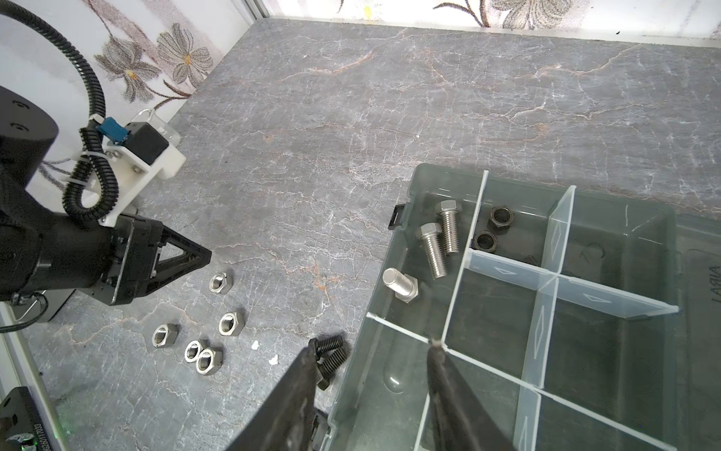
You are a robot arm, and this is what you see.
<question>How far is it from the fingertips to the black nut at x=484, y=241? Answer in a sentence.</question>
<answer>That's about 19.9 centimeters.</answer>
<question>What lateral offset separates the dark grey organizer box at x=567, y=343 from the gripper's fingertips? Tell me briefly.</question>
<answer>From here, 16.3 centimeters right.</answer>
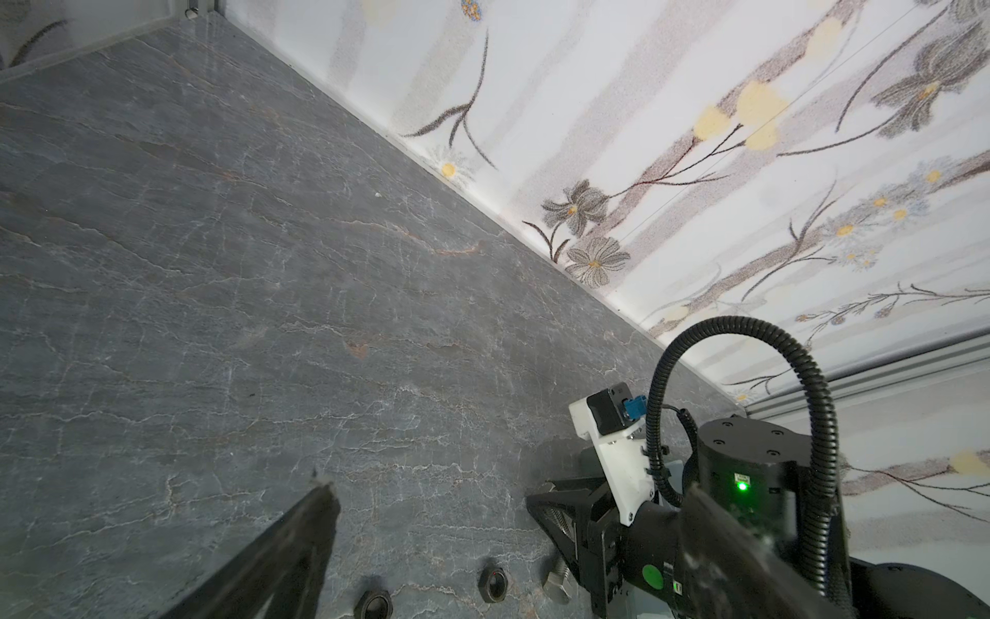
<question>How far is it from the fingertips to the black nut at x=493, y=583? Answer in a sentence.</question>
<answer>That's about 24.4 centimeters.</answer>
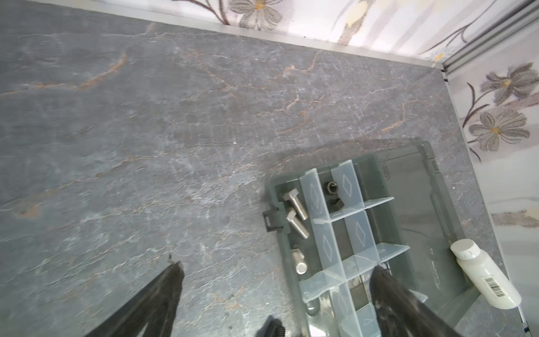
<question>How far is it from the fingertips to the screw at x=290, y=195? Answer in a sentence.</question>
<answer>That's about 18.4 centimeters.</answer>
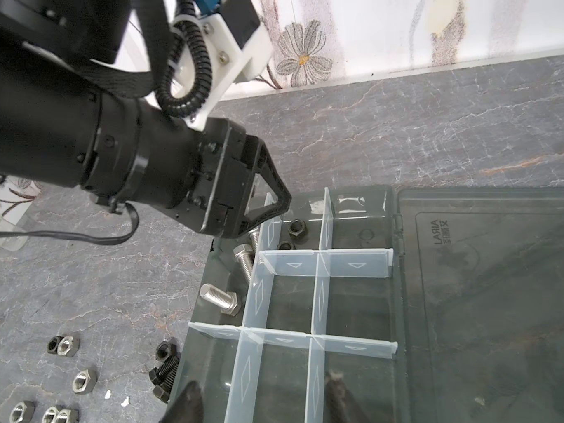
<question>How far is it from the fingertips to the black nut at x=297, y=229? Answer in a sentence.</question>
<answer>That's about 26.2 centimeters.</answer>
